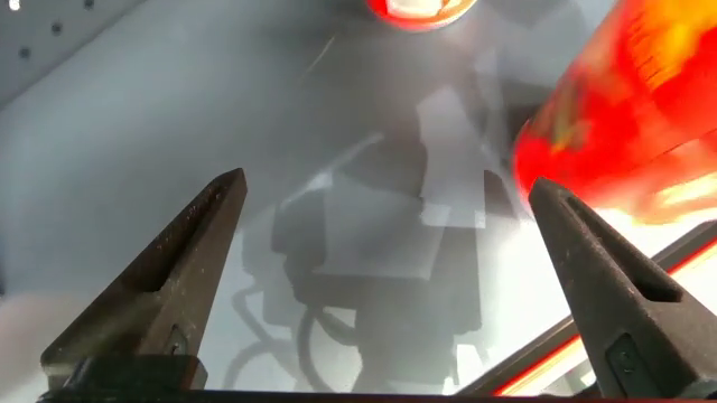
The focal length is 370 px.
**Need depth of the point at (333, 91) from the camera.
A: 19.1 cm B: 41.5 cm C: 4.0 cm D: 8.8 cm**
A: 19.1 cm

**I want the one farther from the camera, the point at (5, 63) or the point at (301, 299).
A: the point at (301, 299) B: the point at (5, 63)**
B: the point at (5, 63)

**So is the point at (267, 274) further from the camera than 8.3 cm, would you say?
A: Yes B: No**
A: Yes

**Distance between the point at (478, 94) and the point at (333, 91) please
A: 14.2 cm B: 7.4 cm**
B: 7.4 cm

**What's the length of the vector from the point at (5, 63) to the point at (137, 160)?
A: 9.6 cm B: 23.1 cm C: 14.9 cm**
A: 9.6 cm

